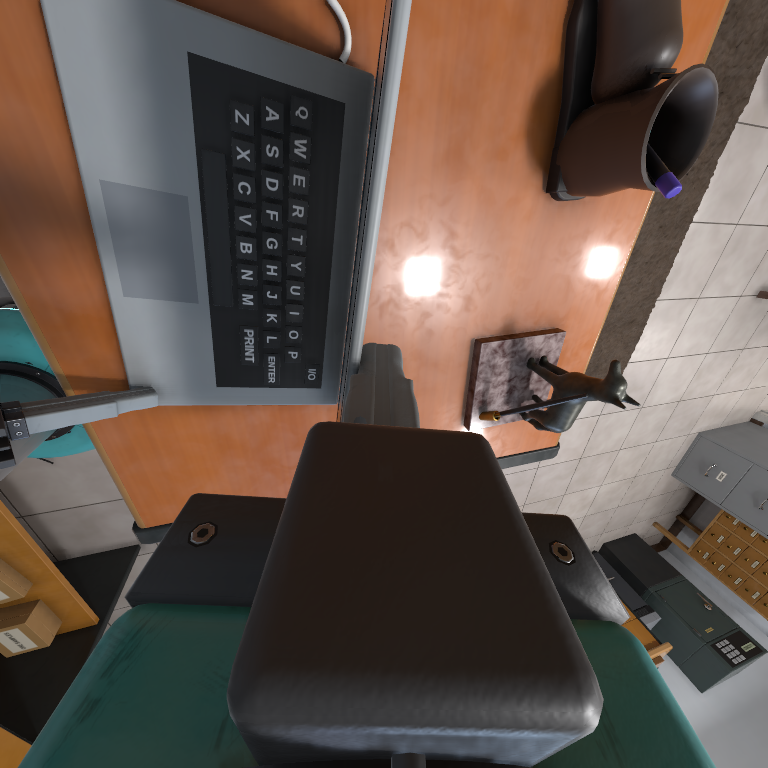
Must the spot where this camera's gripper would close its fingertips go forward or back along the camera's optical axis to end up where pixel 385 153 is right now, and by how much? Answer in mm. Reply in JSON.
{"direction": "back", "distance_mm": 65}

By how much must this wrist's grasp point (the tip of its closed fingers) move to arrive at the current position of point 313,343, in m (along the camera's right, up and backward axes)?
(-0.087, 0.036, -0.210)

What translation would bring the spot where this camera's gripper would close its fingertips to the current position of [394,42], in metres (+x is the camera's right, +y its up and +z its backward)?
(0.005, 0.089, 0.077)

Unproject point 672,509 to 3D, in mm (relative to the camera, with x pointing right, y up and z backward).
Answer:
(2887, -1256, -2983)

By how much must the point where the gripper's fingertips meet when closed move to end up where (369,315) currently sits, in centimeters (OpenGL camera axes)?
(-1.7, 7.6, -22.7)

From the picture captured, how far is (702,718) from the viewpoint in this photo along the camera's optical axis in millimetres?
2136

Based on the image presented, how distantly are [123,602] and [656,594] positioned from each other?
3.771m

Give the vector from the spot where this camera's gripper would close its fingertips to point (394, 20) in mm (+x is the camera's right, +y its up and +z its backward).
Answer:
(5, 93, 79)

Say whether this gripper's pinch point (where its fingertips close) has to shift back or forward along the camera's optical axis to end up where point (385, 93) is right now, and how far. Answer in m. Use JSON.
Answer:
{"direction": "back", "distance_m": 0.072}

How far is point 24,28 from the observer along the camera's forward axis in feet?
0.719

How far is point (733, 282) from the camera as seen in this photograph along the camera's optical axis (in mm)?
1672

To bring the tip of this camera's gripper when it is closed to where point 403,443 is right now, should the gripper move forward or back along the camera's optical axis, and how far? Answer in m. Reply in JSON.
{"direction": "back", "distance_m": 0.121}

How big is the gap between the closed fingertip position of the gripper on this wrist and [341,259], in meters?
0.221

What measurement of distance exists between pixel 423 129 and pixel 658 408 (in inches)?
101.42

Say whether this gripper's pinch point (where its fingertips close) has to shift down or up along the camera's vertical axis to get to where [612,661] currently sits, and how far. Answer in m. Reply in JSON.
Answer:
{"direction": "down", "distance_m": 0.055}

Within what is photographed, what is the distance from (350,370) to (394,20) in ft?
0.378

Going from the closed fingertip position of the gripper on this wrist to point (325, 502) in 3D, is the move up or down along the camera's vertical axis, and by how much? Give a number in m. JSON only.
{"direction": "down", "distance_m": 0.030}

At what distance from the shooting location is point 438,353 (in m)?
0.453

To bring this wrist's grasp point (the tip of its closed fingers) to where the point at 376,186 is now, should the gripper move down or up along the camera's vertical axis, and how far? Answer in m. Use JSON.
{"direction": "up", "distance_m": 0.056}

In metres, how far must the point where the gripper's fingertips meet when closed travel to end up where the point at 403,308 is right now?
0.253
